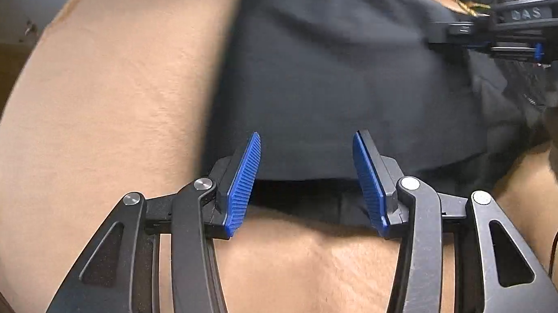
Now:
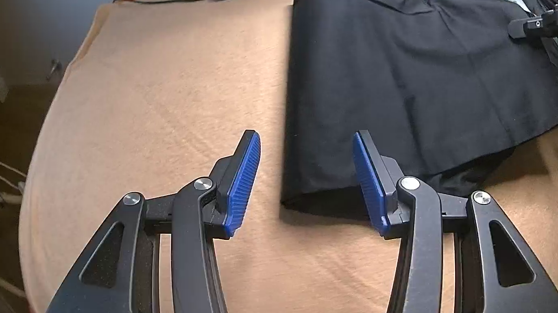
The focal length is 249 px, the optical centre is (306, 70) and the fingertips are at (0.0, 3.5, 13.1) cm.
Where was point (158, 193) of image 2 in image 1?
[156, 192]
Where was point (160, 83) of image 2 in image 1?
[153, 61]
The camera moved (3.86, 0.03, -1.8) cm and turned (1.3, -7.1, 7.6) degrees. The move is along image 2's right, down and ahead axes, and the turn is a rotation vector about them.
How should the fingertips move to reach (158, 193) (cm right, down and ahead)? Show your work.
Match in image 1: (156, 192)
Lens distortion: too large to triangulate
Depth by eye ≈ 15.2 cm
Right of the camera ≈ -11.6 cm
Down from the camera ≈ 9.7 cm
From the fingertips = (right, down, depth) − fingertips = (-11.6, 9.7, 15.2) − (0.0, 3.5, 13.1) = (-11.6, 6.2, 2.1) cm
Would closing now pinch that exact spot? no
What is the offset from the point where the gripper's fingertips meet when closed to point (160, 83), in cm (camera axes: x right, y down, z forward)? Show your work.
Match in image 1: (153, 61)
Lens distortion: noticeable, but triangulation still works here
Without the rotation = (153, 61) rotated by (-1.3, 7.1, -7.6) degrees = (193, 84)
Shift in x = 193 − 160 = 33 px
Pixels from centre = 193 − 306 = -113 px
Depth = (focal length × move right − pixels from centre × move ahead) / shift = (249 × 3.86 − (-113) × (-1.8)) / 33 = (961.14 − 203.4) / 33 = 757.74 / 33 = 23.0 cm
Right of the camera ≈ -15.3 cm
Down from the camera ≈ 1.3 cm
From the fingertips = (right, down, depth) − fingertips = (-15.3, 1.3, 23.0) − (0.0, 3.5, 13.1) = (-15.3, -2.2, 9.9) cm
Would closing now pinch that exact spot? no
